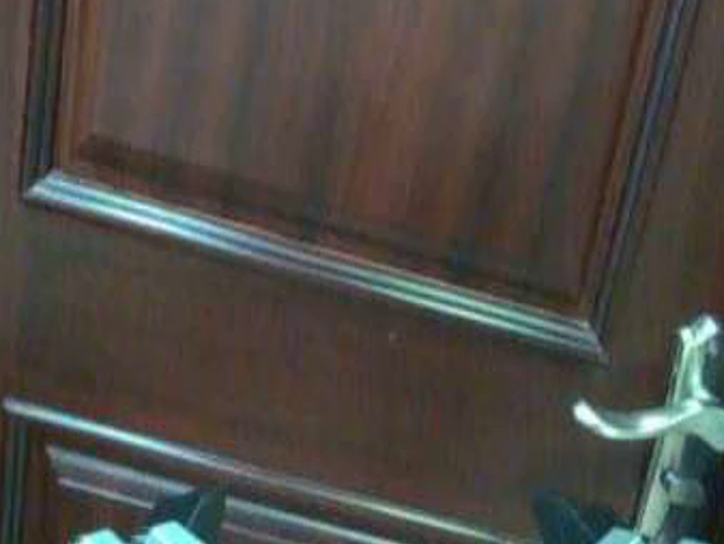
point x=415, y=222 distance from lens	52.5cm
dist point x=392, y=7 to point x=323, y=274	15.3cm
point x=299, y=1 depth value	49.8cm
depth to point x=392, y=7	49.8cm
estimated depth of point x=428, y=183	52.0cm
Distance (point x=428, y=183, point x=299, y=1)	13.5cm
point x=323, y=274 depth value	52.7cm
